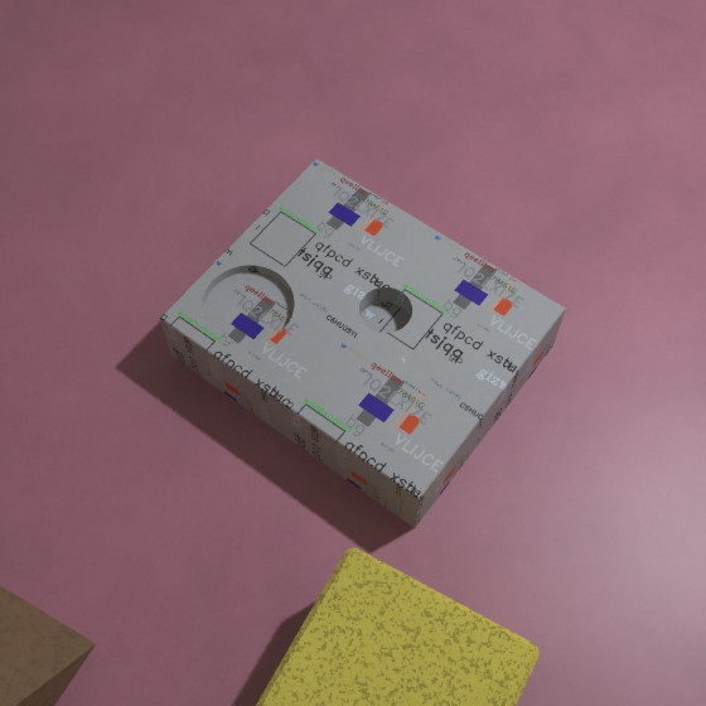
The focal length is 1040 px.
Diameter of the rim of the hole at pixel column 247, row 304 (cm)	3.7
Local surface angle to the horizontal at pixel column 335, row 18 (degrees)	0
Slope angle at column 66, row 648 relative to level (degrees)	47
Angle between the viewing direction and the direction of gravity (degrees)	29
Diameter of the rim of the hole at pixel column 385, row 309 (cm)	2.1
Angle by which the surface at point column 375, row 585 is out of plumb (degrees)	90
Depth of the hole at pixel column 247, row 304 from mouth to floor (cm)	0.5
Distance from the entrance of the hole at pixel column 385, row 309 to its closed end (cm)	1.1
